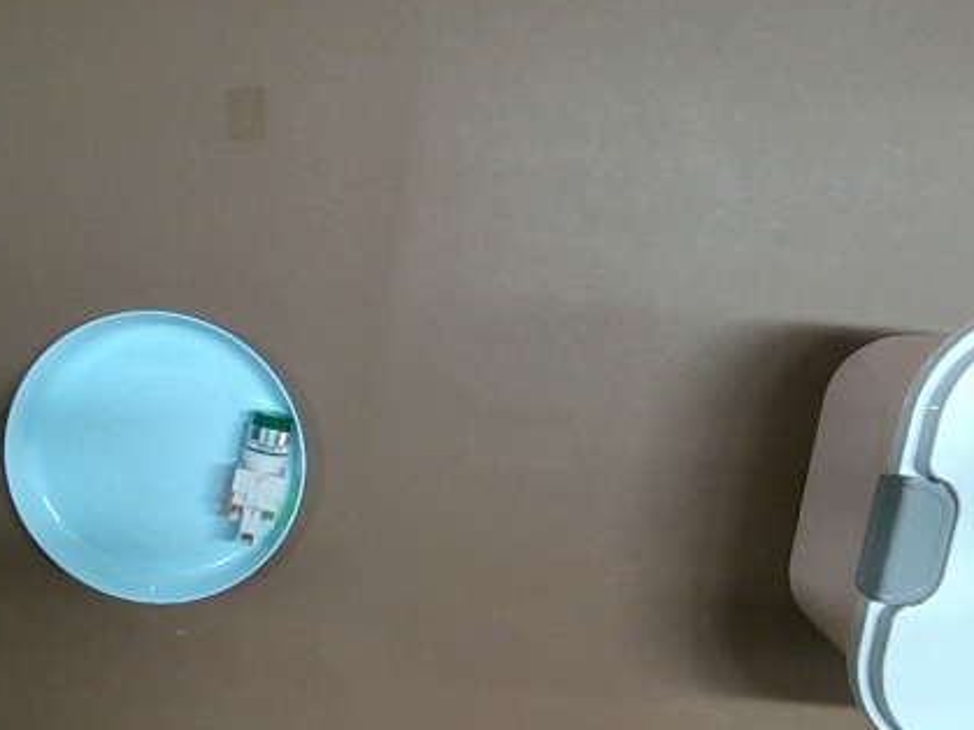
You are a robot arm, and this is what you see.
How wide must the gripper open to fit around the light blue plate, in inches? Answer in a sentence.

The true width of the light blue plate is 7.3 inches.

